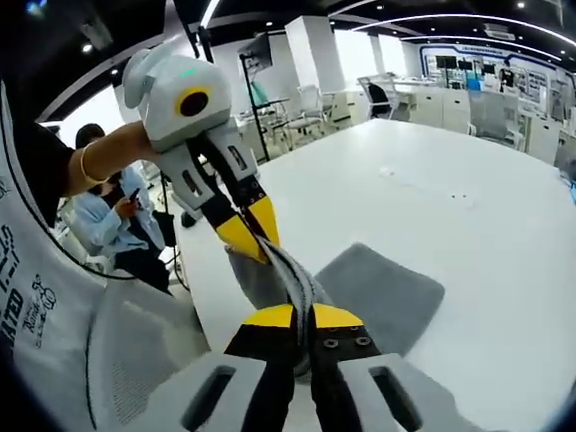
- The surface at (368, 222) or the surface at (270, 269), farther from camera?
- the surface at (368, 222)
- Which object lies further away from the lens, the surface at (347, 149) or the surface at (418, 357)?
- the surface at (347, 149)
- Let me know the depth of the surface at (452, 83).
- 333.3 centimetres
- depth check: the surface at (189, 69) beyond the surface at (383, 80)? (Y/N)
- N
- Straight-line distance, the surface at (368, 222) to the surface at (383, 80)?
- 278.4 centimetres
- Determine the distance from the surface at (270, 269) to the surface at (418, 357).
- 22.9 centimetres
